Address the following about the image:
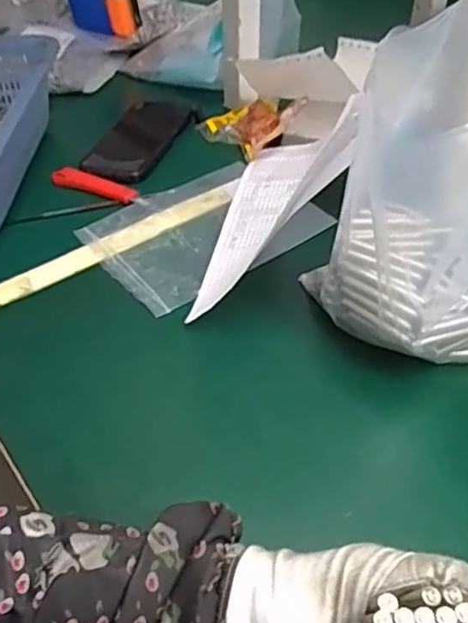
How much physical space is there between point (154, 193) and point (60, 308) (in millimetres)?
190

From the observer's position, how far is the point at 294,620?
10.60 inches

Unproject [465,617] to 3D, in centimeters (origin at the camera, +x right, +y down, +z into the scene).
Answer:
(9.3, 12.7, 24.7)

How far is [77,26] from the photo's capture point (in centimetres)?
98.3

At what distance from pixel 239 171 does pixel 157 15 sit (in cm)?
46.2

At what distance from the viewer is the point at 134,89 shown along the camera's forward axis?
2.909ft

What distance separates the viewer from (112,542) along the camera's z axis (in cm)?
29.9

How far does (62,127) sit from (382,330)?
1.927 feet

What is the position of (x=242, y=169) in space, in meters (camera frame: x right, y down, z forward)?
(0.003, -0.144, 0.691)

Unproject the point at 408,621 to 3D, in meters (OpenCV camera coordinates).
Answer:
(0.072, 0.131, 0.250)

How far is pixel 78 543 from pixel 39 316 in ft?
0.92

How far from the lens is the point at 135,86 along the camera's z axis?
890mm

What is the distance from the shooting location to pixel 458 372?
1.605ft

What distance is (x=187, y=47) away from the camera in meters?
0.83

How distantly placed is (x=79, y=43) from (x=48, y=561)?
837 millimetres

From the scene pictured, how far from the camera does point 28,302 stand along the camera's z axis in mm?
550

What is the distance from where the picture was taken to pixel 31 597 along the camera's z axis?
0.907ft
